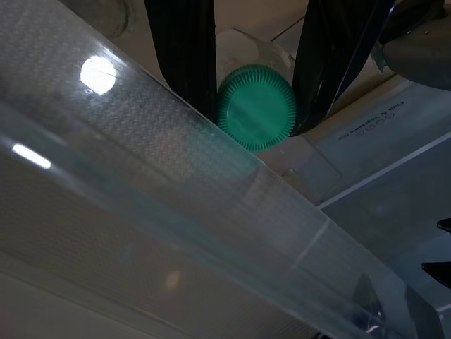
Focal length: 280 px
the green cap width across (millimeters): 24
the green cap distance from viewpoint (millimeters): 84
